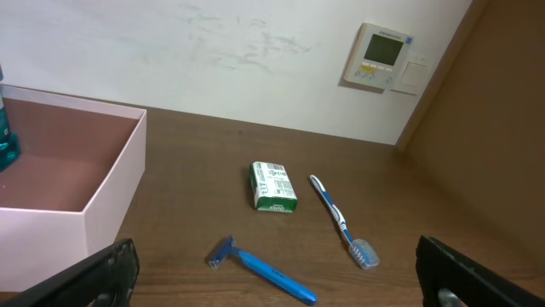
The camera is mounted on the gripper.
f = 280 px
Would you say the blue handle at pixel (266, 271) is less than 300mm from the gripper's fingertips? Reply YES or NO.

YES.

